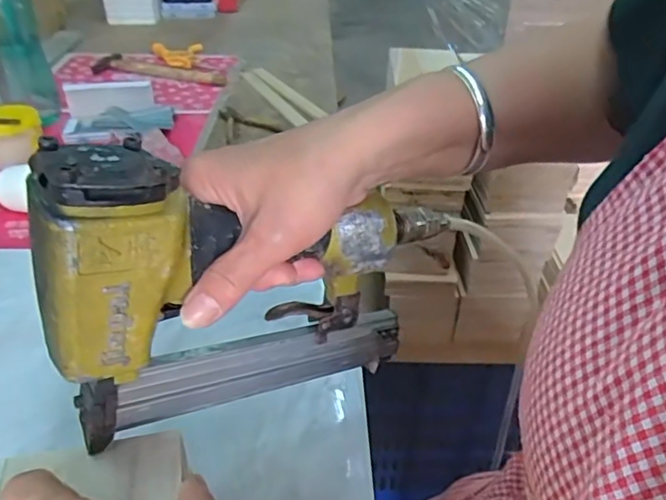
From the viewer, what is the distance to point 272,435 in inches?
16.06

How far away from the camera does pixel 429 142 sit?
30.5cm

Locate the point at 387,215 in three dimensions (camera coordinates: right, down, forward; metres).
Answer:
(0.032, -0.020, 0.339)

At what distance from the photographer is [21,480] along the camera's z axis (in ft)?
0.873

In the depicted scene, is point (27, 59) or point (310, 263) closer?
point (310, 263)

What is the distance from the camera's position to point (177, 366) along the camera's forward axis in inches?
12.78

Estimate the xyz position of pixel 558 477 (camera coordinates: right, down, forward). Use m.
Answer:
(0.068, 0.069, 0.175)

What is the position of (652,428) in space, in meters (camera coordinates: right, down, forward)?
(0.078, 0.044, 0.142)

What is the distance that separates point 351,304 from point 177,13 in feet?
3.961

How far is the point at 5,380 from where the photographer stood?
44.7cm

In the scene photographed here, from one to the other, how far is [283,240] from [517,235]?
0.552 metres

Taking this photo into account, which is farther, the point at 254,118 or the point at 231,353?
the point at 254,118

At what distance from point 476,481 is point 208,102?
729 mm

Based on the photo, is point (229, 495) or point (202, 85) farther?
point (202, 85)

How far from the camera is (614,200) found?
20.5 centimetres

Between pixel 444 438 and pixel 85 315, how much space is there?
856 millimetres

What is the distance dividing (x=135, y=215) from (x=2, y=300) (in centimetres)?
34.4

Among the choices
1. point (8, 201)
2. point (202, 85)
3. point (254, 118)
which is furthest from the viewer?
point (202, 85)

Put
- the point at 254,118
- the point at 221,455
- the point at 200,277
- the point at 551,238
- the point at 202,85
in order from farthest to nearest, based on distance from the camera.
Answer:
the point at 202,85 → the point at 254,118 → the point at 551,238 → the point at 221,455 → the point at 200,277

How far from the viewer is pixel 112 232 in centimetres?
23.9

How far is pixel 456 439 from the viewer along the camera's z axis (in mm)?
995

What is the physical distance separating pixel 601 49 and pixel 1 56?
0.807 m

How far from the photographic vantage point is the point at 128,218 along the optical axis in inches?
9.53
